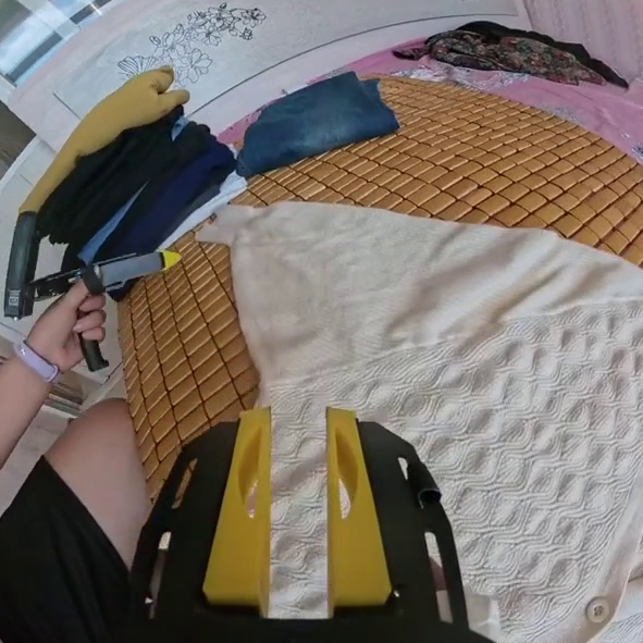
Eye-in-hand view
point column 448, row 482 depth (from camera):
0.17 metres
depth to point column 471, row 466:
0.17 metres
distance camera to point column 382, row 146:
0.44 metres
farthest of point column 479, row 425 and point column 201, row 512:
point column 479, row 425
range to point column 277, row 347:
0.28 metres
